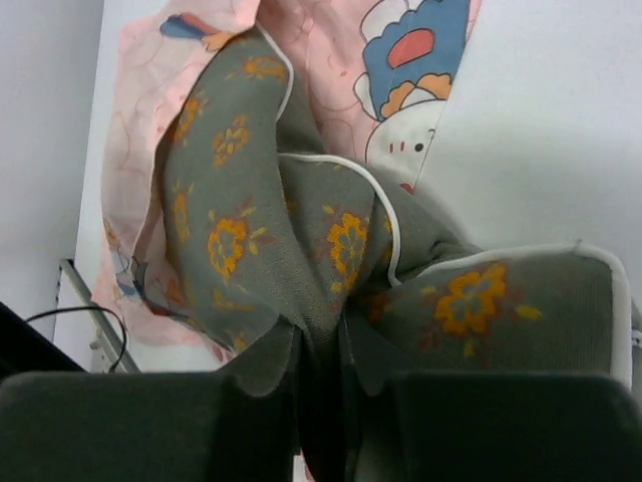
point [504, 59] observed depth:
17 cm
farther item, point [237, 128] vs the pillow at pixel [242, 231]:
point [237, 128]
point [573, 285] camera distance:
13 cm
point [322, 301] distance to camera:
12 cm
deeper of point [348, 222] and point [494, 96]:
point [494, 96]
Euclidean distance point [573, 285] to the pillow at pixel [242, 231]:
11 cm
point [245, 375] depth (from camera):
8 cm
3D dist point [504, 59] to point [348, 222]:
10 cm
